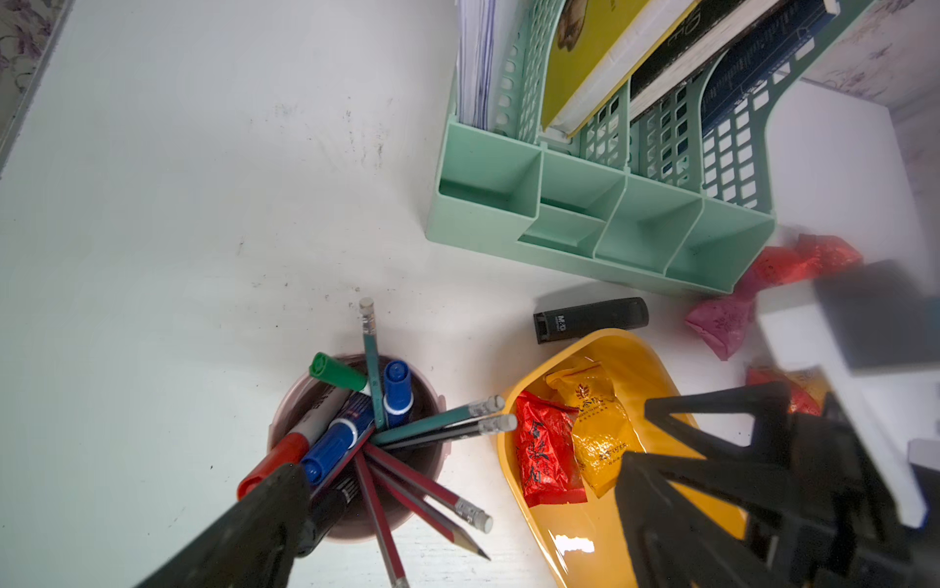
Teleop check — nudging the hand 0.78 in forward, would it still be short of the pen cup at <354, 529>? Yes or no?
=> yes
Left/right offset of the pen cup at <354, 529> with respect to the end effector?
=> left 60 mm
